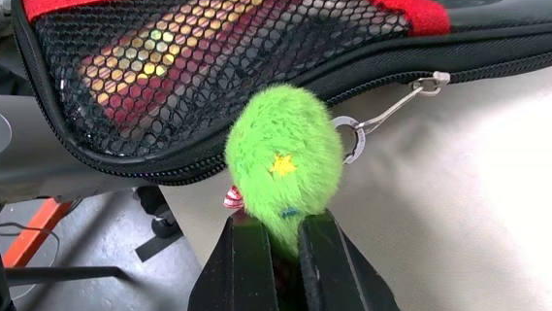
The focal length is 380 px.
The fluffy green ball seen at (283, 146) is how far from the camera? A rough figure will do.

~8cm

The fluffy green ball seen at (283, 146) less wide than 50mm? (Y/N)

Y

